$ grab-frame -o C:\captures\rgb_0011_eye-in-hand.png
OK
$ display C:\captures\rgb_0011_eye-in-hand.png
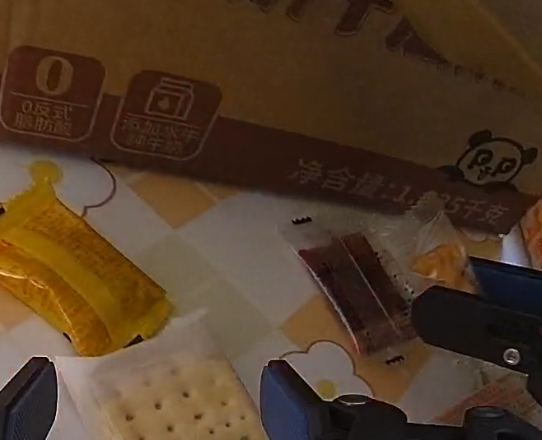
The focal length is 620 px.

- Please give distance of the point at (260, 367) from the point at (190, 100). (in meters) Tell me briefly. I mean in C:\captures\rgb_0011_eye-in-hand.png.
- About 0.101 metres apart.
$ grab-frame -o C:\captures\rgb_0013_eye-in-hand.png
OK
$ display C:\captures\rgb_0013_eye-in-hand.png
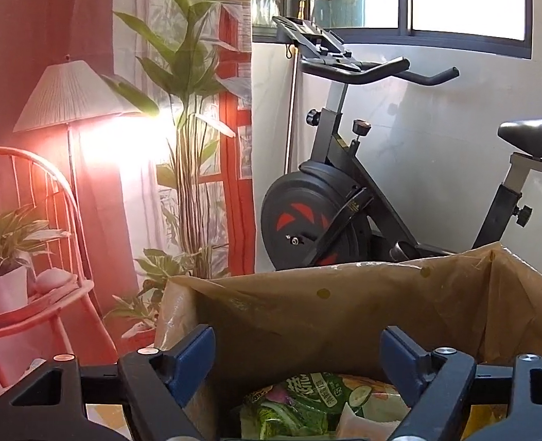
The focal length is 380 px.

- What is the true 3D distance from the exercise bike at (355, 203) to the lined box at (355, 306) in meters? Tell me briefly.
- Just about 0.841 metres.
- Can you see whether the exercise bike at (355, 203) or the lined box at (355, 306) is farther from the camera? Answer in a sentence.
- The exercise bike, it's more distant.
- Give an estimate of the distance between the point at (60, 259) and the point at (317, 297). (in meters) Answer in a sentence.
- That's roughly 0.640 metres.
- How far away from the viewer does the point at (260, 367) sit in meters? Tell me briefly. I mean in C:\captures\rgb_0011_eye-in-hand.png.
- 0.216 metres from the camera.
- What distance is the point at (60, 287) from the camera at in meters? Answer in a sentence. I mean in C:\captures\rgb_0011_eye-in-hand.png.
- I'd estimate 0.185 metres.
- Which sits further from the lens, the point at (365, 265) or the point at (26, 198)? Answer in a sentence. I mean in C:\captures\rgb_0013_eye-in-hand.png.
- The farther one is the point at (26, 198).
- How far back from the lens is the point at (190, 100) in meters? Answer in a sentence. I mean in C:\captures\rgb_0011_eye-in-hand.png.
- The depth is 0.225 metres.
